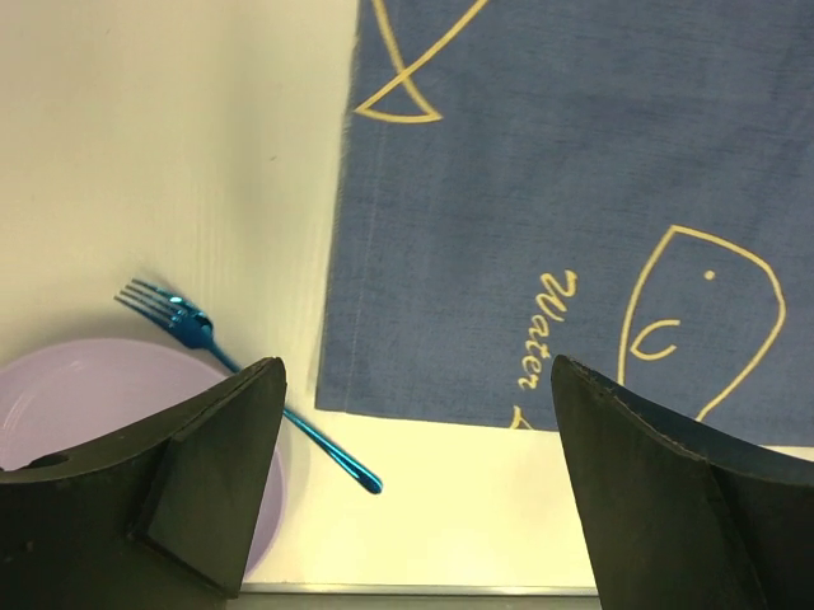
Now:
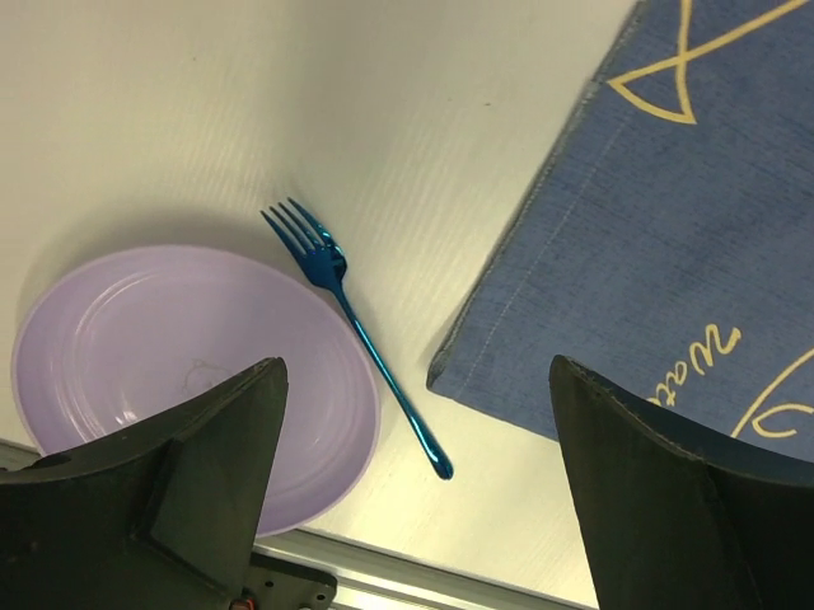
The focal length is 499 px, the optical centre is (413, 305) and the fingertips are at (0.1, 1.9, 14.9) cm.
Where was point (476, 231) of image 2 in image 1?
[307, 261]
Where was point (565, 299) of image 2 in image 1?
[403, 292]
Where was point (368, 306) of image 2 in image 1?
[244, 352]
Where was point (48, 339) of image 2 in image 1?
out of view
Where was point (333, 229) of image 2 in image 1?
[189, 294]
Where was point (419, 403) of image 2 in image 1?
[321, 426]
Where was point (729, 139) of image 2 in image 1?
[475, 121]
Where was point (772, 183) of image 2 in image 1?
[528, 142]
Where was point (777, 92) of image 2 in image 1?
[494, 75]
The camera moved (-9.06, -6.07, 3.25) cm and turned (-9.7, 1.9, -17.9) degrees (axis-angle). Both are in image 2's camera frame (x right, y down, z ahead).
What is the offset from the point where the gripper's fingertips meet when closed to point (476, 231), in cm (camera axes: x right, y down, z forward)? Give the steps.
Match in image 1: (307, 261)
Lens distortion: small
Without the rotation = (307, 261) rotated by (9.7, -1.9, 17.9) degrees = (319, 140)
Parallax in x = 319 - 476 = -157 px
Pixels from centre = 319 - 413 = -94 px
Depth = (focal length × move right - pixels from centre × move ahead) / parallax = (499 × (-9.06) - (-94) × 3.25) / (-157) = (-4520.94 - (-305.5)) / (-157) = -4215.44 / (-157) = 26.8 cm
Right of the camera = (x - centre x) × depth / focal length = (476 - 413) × 26.8 / 499 = 3.4 cm
Down from the camera = (y - centre y) × depth / focal length = (231 - 305) × 26.8 / 499 = -4.0 cm
Offset = (right, down, depth) - fingertips = (3.4, -4.0, 26.8) - (0.1, 1.9, 14.9) = (3.3, -5.9, 11.9) cm
Between the fingers? no
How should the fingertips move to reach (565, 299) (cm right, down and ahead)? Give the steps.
Match in image 1: (403, 292)
Lens distortion: small
Without the rotation = (403, 292) rotated by (9.7, -1.9, 17.9) degrees = (404, 202)
Parallax in x = 404 - 565 = -161 px
Pixels from centre = 404 - 413 = -9 px
Depth = (focal length × move right - pixels from centre × move ahead) / parallax = (499 × (-9.06) - (-9) × 3.25) / (-161) = (-4520.94 - (-29.25)) / (-161) = -4491.69 / (-161) = 27.9 cm
Right of the camera = (x - centre x) × depth / focal length = (565 - 413) × 27.9 / 499 = 8.5 cm
Down from the camera = (y - centre y) × depth / focal length = (299 - 305) × 27.9 / 499 = -0.3 cm
Offset = (right, down, depth) - fingertips = (8.5, -0.3, 27.9) - (0.1, 1.9, 14.9) = (8.4, -2.2, 13.0) cm
Between the fingers? no
